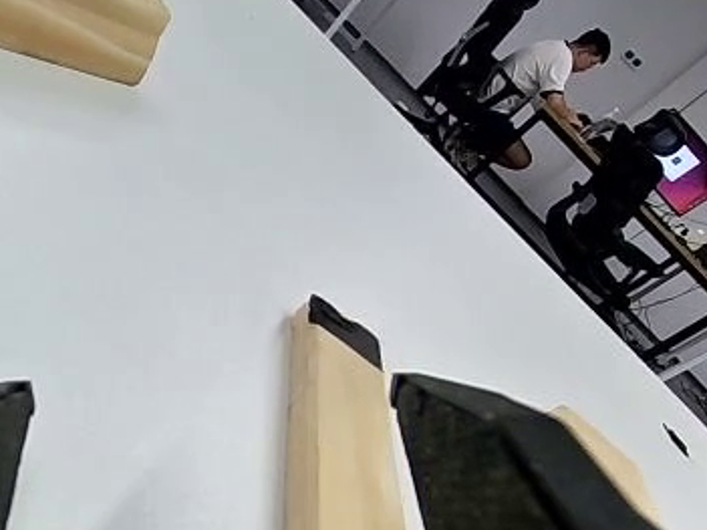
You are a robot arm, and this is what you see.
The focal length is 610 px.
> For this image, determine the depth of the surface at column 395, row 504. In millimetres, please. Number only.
157
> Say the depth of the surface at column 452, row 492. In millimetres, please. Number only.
83
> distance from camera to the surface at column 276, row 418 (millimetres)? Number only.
169
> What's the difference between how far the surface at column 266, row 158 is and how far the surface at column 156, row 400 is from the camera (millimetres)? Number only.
142
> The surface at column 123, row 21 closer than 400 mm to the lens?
yes
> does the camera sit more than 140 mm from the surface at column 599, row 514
no
